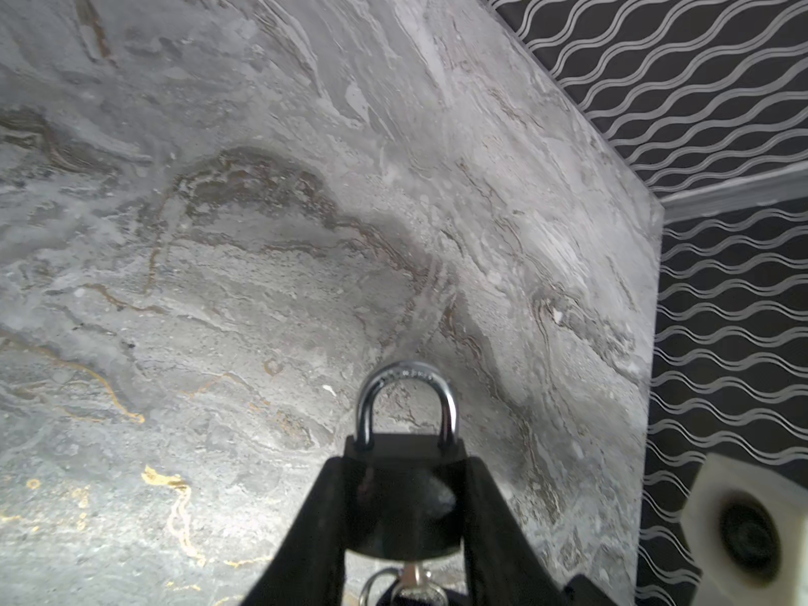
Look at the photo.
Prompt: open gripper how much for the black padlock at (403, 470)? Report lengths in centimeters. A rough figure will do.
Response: 3 cm

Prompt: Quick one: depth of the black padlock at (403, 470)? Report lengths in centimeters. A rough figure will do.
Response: 8 cm

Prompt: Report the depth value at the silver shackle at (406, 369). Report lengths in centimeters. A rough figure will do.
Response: 9 cm

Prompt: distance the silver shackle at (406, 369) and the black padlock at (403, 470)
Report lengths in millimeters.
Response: 22 mm

